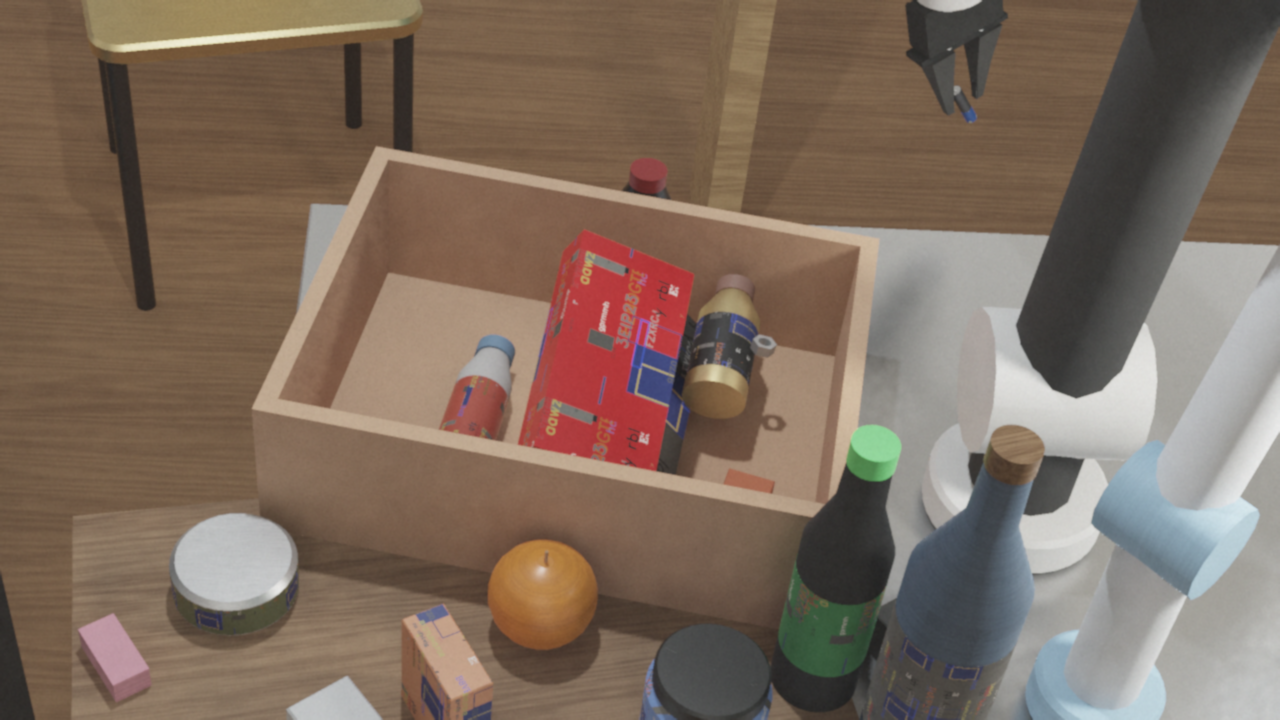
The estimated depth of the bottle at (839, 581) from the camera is 1.1 m.
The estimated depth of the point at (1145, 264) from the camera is 1.1 m.
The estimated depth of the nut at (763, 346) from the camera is 1.3 m.
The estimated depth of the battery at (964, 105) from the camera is 1.6 m.
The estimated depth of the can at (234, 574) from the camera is 1.2 m.
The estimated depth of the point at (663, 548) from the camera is 1.2 m.
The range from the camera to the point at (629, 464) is 1.2 m.
